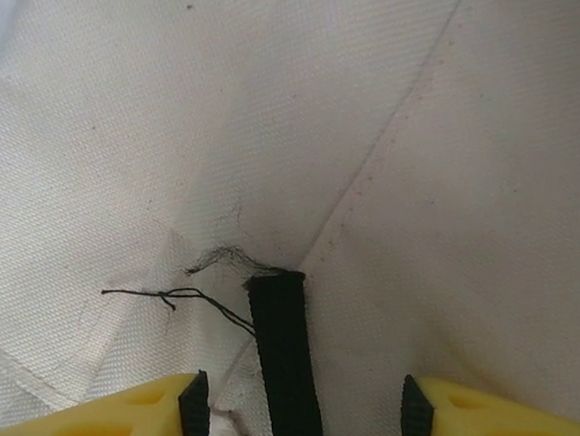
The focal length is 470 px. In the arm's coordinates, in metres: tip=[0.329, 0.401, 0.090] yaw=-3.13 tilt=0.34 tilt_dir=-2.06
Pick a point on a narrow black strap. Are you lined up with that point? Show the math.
Narrow black strap: at (282, 360)
Spot straight below the gripper: (301, 383)
Error right in the image ≈ -0.004 m
Error up in the image ≈ 0.005 m
Image right, in the arm's axes = (cos(yaw), sin(yaw)) = (cos(-3.13), sin(-3.13)) = (-1.000, -0.012)
Image up, in the arm's axes = (-sin(yaw), cos(yaw)) = (0.012, -1.000)
Move = error right · image right + error up · image up = -0.004 · (-1.000, -0.012) + 0.005 · (0.012, -1.000) = (0.004, -0.005) m
Target = tip + move = (0.329, 0.401) + (0.004, -0.005) = (0.333, 0.396) m
Distance to move = √(0.004² + (-0.005)²) = 0.006 m
Lined up (within 0.02 m)? 0.006 < 0.02, so yes
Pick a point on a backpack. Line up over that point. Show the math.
Backpack: at (495, 155)
Spot straight below the gripper: (301, 383)
Error right in the image ≈ 0.038 m
Error up in the image ≈ 0.048 m
Image right, in the arm's axes = (cos(yaw), sin(yaw)) = (cos(-3.13), sin(-3.13)) = (-1.000, -0.012)
Image up, in the arm's axes = (-sin(yaw), cos(yaw)) = (0.012, -1.000)
Move = error right · image right + error up · image up = 0.038 · (-1.000, -0.012) + 0.048 · (0.012, -1.000) = (-0.037, -0.048) m
Target = tip + move = (0.329, 0.401) + (-0.037, -0.048) = (0.292, 0.353) m
Distance to move = √((-0.037)² + (-0.048)²) = 0.061 m
Lined up to begin with (within 0.02 m)? 0.061 ≥ 0.02, so no
